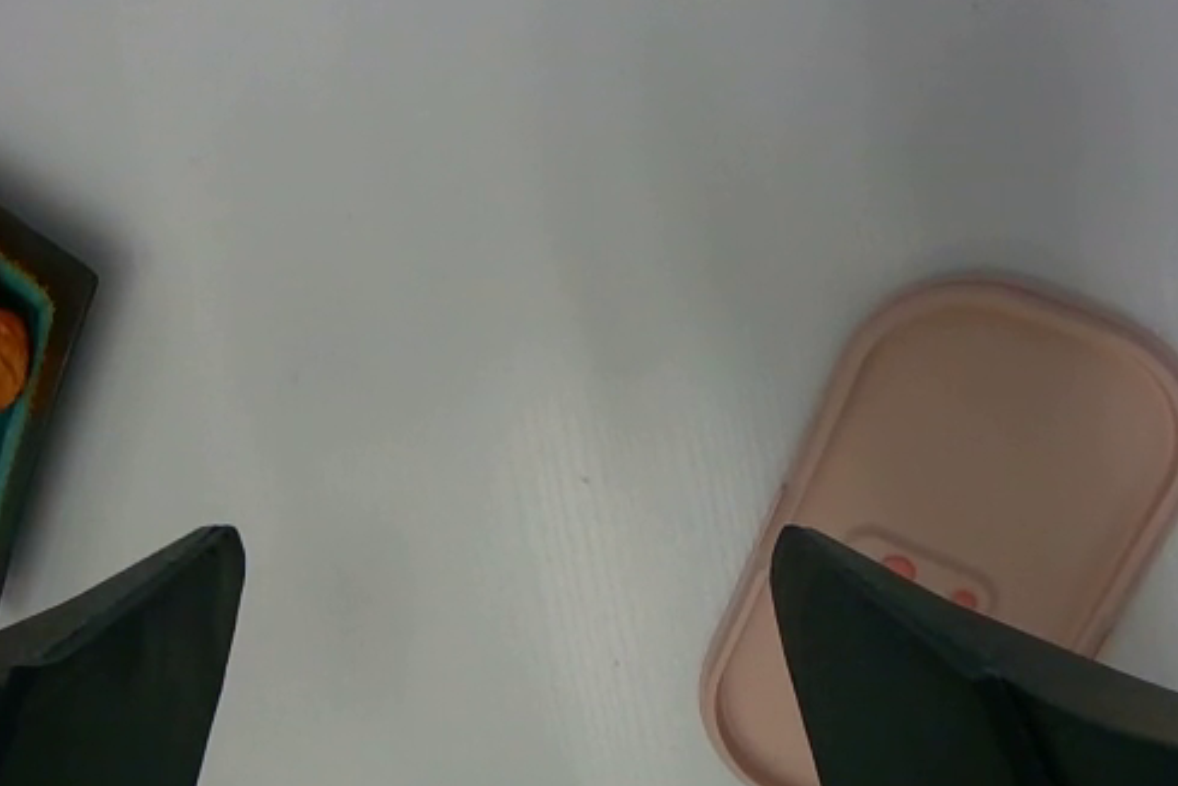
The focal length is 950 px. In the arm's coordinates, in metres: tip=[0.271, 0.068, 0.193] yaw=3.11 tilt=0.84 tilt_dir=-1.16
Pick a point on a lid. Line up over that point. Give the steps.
Lid: pixel (986, 462)
Going straight down, the gripper lands at: (743, 414)
Gap right in the picture: about 0.074 m
Gap up in the picture: about -0.012 m
Picture right, in the arm's axes = (cos(yaw), sin(yaw)) = (cos(3.11), sin(3.11)) = (-1.000, 0.032)
Picture up, in the arm's axes = (-sin(yaw), cos(yaw)) = (-0.032, -1.000)
Move = gap right * picture right + gap up * picture up = 0.074 * (-1.000, 0.032) + (-0.012) * (-0.032, -1.000) = (-0.074, 0.014) m
Goal = tip + move = (0.271, 0.068) + (-0.074, 0.014) = (0.197, 0.082) m
Distance to move = sqrt((-0.074)^2 + 0.014^2) = 0.075 m
Lined up to begin with (within 0.02 m)? 0.075 >= 0.02, so no
